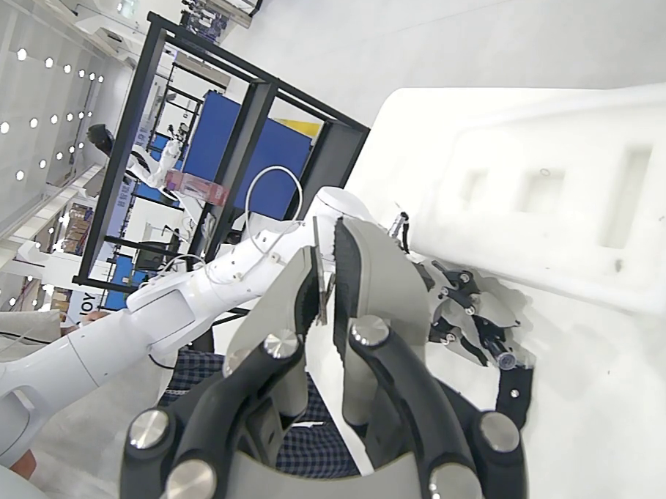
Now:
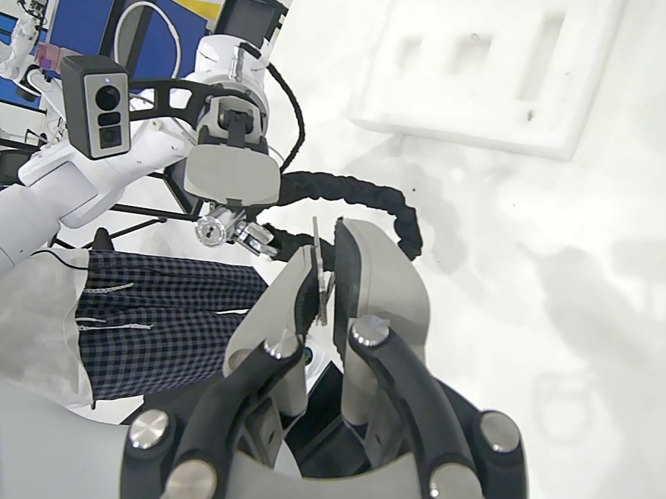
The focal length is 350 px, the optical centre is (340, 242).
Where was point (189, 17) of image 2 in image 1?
[295, 137]
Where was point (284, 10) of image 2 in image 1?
[365, 138]
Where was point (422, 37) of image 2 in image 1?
[486, 171]
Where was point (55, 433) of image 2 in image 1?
out of view
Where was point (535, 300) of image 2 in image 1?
out of view
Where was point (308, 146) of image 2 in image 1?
hidden
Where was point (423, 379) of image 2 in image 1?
on the gripper
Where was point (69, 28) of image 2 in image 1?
[201, 151]
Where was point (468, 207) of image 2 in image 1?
[547, 363]
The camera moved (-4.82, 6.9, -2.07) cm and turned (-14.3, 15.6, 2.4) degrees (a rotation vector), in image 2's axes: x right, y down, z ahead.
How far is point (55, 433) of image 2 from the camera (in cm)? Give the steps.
In image 1: out of view, so can't triangulate
Depth by eye ≈ 31.3 cm
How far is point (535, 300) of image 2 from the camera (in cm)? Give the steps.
In image 1: out of view, so can't triangulate
Depth by eye ≈ 38.0 cm
